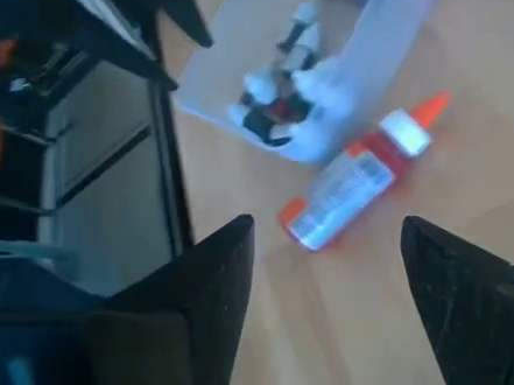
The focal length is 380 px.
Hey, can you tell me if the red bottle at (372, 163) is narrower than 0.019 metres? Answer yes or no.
No.
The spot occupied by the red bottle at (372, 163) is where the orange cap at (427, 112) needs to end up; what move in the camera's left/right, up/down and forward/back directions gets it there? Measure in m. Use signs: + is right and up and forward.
[-0.031, -0.028, -0.002]
